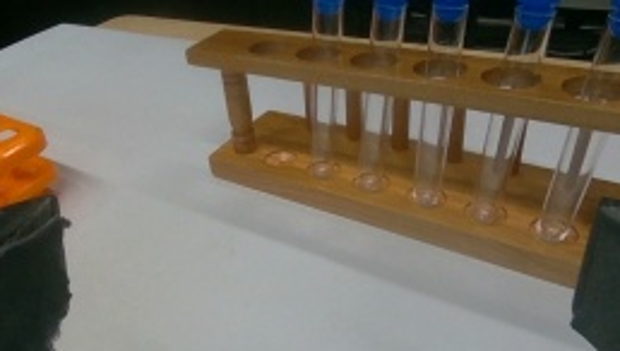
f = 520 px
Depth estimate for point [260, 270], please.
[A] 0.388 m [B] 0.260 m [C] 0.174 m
[B] 0.260 m
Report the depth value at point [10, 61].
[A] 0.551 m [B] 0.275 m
[A] 0.551 m
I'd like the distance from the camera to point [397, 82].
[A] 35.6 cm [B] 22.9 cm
[B] 22.9 cm
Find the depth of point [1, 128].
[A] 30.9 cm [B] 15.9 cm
[A] 30.9 cm
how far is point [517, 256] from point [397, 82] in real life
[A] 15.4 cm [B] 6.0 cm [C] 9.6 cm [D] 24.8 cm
[C] 9.6 cm
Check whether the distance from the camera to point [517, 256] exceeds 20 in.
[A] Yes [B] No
[B] No
